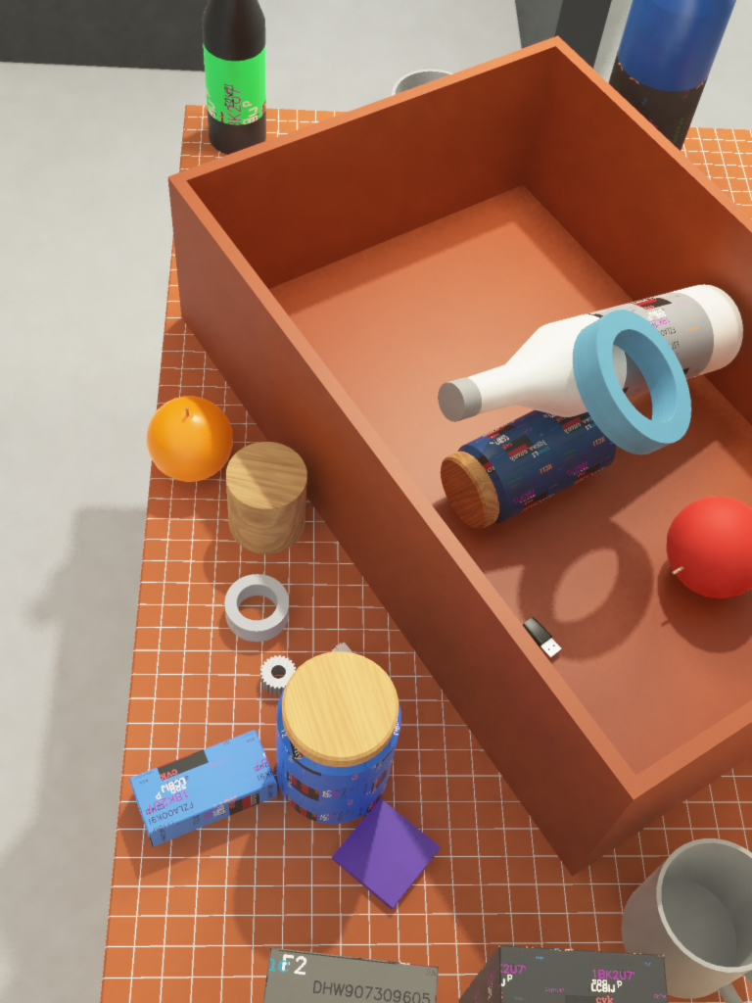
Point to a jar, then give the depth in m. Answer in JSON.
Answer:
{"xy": [336, 737], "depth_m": 0.751}

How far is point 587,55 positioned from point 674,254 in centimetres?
114.9

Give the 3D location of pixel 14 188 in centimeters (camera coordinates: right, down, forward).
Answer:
(-62.0, -53.6, 201.7)

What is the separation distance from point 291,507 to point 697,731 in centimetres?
35.8

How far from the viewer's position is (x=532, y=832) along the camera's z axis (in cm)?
85.7

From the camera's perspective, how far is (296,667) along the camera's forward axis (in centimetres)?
91.3

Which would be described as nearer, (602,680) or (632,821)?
(632,821)

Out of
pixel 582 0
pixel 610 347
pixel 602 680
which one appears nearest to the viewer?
pixel 610 347

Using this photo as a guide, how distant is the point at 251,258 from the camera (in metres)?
1.067

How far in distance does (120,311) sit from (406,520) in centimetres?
119.3

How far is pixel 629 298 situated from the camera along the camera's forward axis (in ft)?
3.754

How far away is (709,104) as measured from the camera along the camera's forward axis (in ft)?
7.466

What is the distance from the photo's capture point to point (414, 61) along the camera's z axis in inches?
89.75

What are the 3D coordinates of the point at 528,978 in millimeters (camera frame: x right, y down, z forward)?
(83, 260, 642)

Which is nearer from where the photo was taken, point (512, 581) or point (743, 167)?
point (512, 581)

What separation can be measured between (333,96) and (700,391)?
1.352 metres

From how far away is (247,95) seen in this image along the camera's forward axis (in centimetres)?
115.5

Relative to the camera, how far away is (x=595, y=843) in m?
0.778
